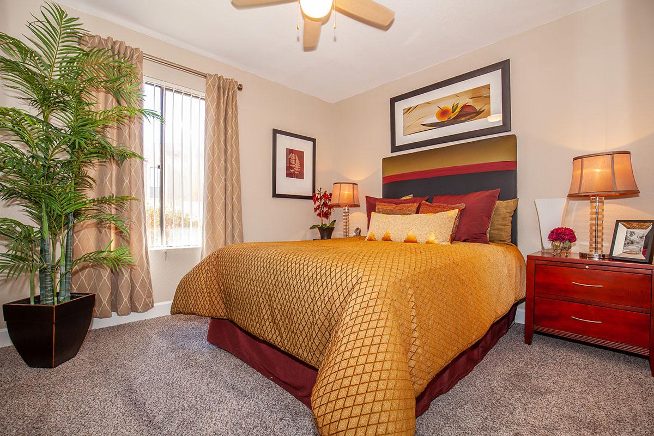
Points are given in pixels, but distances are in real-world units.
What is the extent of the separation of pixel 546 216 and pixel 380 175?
1.83 m

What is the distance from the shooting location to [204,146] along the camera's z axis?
308 centimetres

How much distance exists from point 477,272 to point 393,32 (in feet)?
7.57

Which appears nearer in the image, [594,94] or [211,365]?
[211,365]

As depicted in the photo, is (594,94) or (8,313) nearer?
(8,313)

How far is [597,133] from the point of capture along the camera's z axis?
2279mm

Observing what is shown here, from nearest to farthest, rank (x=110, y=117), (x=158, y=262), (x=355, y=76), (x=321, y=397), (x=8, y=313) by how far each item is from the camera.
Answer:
(x=321, y=397), (x=8, y=313), (x=110, y=117), (x=158, y=262), (x=355, y=76)

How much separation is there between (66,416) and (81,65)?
206cm

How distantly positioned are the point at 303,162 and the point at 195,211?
5.18 ft

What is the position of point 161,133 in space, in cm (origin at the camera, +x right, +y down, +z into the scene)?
(-160, -82, 282)

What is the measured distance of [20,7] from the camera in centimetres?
217

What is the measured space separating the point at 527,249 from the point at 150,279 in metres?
3.41

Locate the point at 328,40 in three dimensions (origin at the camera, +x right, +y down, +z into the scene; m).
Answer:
(0.01, -1.74, 2.85)

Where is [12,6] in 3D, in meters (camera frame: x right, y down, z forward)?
(-2.32, -1.56, 2.14)

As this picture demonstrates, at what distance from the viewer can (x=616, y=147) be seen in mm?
2197

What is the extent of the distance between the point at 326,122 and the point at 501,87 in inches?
90.0

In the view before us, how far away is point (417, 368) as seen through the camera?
42.0 inches

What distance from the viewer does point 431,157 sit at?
3.13m

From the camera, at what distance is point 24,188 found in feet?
5.43

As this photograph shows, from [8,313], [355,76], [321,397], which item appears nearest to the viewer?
[321,397]

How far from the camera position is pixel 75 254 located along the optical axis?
2277mm

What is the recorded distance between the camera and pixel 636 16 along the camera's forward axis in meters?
2.13

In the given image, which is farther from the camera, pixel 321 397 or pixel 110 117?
pixel 110 117
